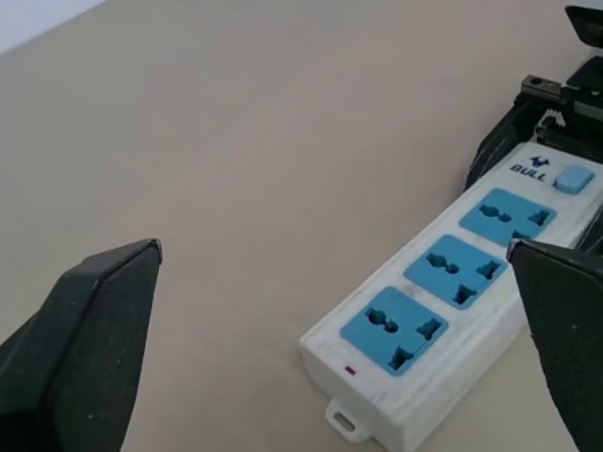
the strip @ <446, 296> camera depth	9.2 in
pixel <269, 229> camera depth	12.8 in
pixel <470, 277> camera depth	9.3 in
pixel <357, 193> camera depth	13.3 in
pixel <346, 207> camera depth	12.9 in
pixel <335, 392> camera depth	9.0 in
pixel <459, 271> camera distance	9.5 in
